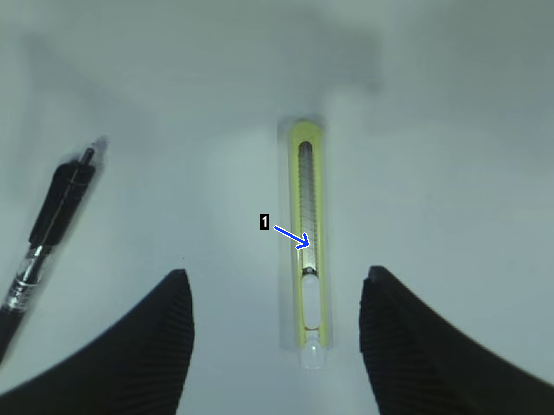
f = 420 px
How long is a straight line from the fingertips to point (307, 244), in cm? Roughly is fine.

9

